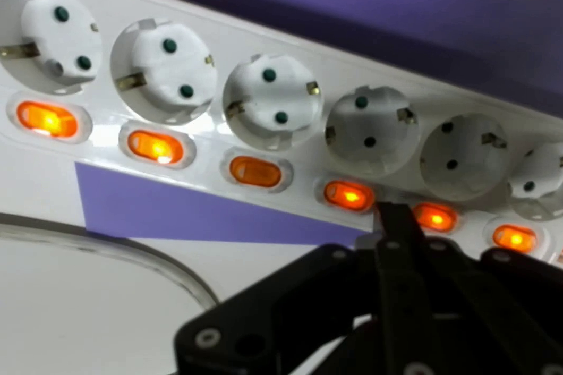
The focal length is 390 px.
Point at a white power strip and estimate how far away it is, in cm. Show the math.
Position in the image: (408, 124)
Edges: (301, 214), (340, 51)
Span in the image = √((340 − 301)² + (214 − 51)²) = 168 px
Actual span ≈ 7.3 cm
Depth = focal length × actual span / span in the image = 390 × 7.3 / 168 = 16.9 cm
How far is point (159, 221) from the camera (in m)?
0.21
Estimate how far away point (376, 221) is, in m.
0.16
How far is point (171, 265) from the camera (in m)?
0.22
